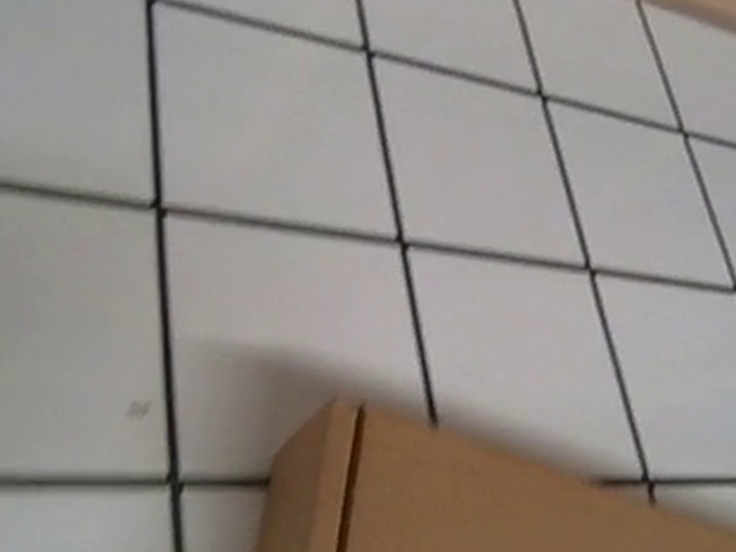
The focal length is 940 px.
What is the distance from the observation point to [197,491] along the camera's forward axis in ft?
0.95

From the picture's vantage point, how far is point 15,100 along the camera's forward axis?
12.92 inches

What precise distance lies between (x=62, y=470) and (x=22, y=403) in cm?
2.3

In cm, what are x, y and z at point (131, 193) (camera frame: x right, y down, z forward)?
(-8.3, -2.9, 33.2)

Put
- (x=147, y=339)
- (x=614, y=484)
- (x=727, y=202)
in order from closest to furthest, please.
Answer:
(x=147, y=339), (x=614, y=484), (x=727, y=202)

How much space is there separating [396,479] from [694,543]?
113 mm

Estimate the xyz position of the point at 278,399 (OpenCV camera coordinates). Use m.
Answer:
(-0.031, 0.042, 0.319)

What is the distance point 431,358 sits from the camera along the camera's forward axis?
1.176 feet

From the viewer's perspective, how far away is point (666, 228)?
469 mm

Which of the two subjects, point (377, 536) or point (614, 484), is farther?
point (614, 484)

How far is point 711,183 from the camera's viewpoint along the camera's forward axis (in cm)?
50.8

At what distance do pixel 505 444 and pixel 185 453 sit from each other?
0.13 metres

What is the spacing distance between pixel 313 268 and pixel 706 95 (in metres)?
0.31

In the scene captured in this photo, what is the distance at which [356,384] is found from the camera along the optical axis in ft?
1.10

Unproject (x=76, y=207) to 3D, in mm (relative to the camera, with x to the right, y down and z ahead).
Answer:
(-98, -23, 319)

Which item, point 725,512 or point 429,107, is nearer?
point 725,512

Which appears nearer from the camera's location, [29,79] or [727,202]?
[29,79]

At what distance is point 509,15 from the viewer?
0.49 metres

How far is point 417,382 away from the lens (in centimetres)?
35.0

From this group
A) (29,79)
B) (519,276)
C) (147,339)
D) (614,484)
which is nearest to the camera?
(147,339)

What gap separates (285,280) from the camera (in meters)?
0.34

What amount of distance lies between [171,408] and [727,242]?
320mm

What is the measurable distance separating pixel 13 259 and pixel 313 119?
0.14 metres
